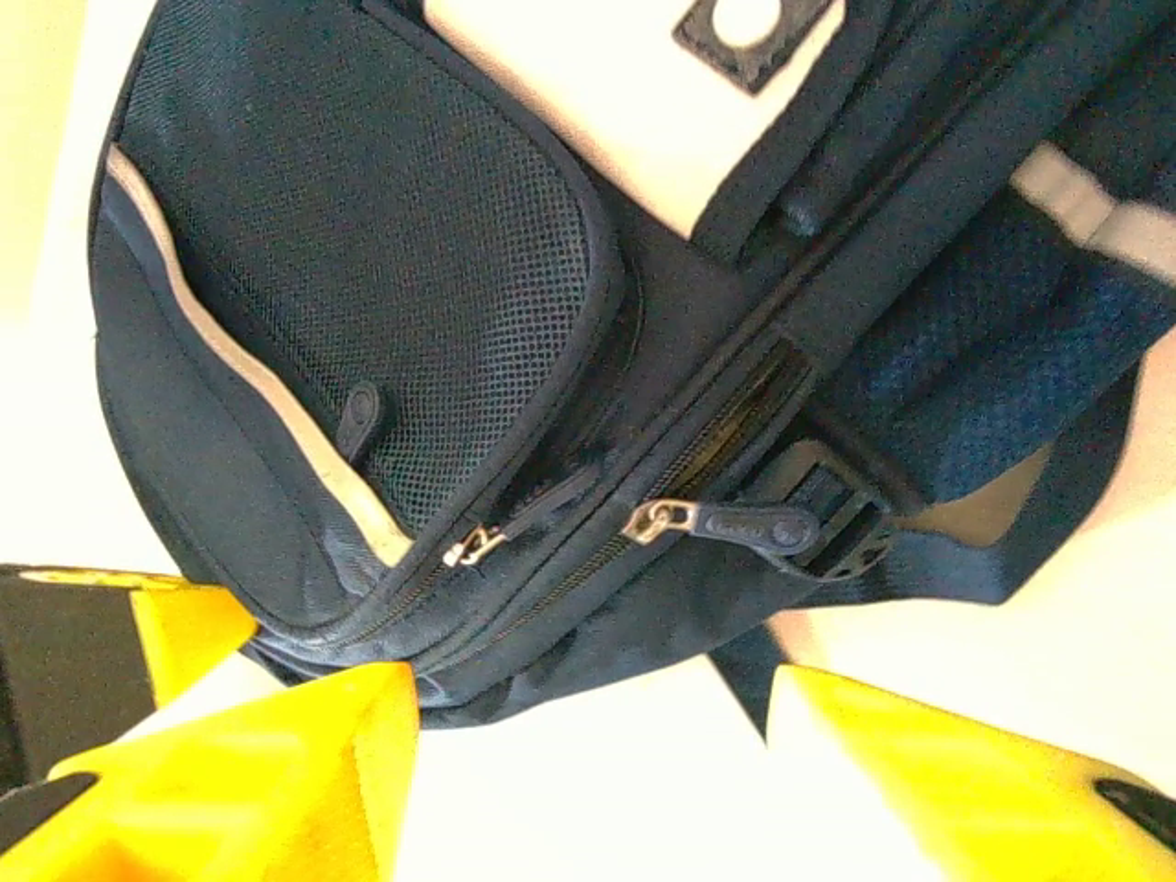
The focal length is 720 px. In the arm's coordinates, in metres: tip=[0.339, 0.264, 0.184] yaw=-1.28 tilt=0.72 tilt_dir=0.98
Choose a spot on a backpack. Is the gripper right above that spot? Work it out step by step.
Backpack: at (552, 368)
Where the gripper would land: (832, 579)
Gap right in the image ≈ -0.043 m
Gap up in the image ≈ 0.056 m
Image right, in the arm's axes = (cos(yaw), sin(yaw)) = (cos(-1.28), sin(-1.28)) = (0.287, -0.958)
Image up, in the arm's axes = (-sin(yaw), cos(yaw)) = (0.958, 0.287)
Move = gap right × image right + gap up × image up = -0.043 × (0.287, -0.958) + 0.056 × (0.958, 0.287) = (0.041, 0.057) m
New position = tip + move = (0.339, 0.264) + (0.041, 0.057) = (0.380, 0.321) m
Length of the move = √(0.041² + 0.057²) = 0.070 m
Lined up (within 0.02 m)? 0.070 ≥ 0.02, so no
